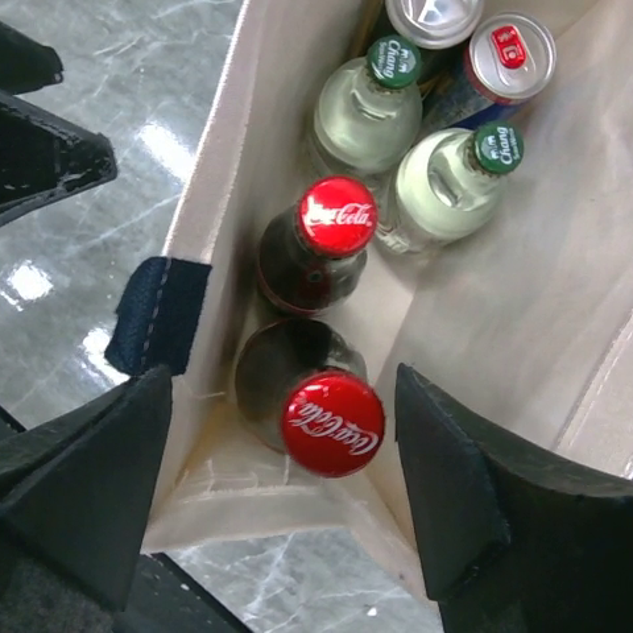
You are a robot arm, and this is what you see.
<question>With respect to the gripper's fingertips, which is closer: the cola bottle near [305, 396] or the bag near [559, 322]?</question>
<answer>cola bottle</answer>
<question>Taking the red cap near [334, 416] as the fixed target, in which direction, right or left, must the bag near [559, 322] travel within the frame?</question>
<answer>left</answer>
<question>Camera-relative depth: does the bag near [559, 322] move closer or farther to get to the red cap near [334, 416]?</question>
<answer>closer</answer>
